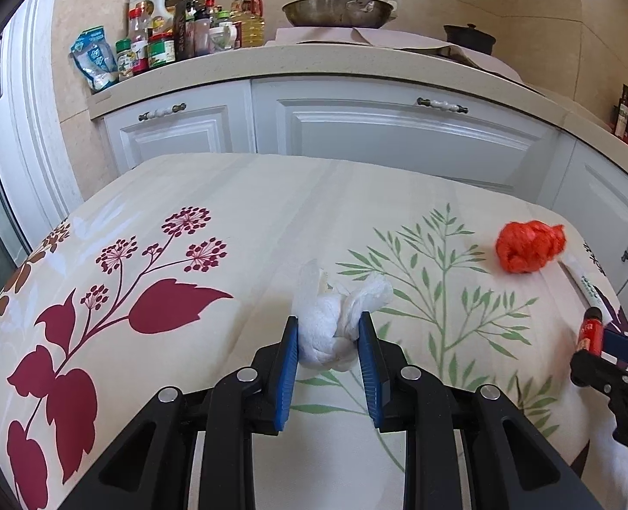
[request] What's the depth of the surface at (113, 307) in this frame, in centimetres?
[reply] about 17.0 cm
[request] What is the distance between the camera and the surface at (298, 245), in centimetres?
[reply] about 22.2 cm
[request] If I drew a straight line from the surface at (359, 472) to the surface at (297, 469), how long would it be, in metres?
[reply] about 0.030 m
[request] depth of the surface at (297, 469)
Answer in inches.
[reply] about 3.8 in
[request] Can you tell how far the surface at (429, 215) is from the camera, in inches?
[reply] about 10.1 in
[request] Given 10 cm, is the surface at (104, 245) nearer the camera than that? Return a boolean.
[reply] false
